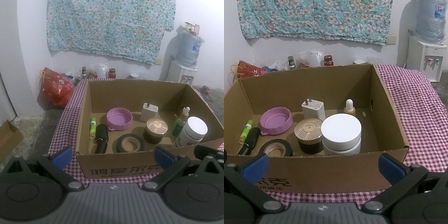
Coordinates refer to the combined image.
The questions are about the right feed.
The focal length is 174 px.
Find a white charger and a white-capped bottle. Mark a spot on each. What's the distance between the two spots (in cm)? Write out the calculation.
White charger: pixel (313, 109), depth ~ 31.6 cm
White-capped bottle: pixel (341, 134), depth ~ 19.1 cm
Gap across the image ~ 5.2 cm
Depth gap = 31.6 - 19.1 = 12.5 cm
Straight-line distance = sqrt(gap across the image**2 + depth gap**2) = sqrt(5.2**2 + 12.5**2) = 13.5 cm
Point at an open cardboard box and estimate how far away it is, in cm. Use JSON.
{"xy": [334, 172], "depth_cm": 20.8}
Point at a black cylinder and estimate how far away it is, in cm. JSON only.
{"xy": [250, 140], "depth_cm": 31.2}
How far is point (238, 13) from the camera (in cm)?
113.8
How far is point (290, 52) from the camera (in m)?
1.426
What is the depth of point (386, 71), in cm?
51.2
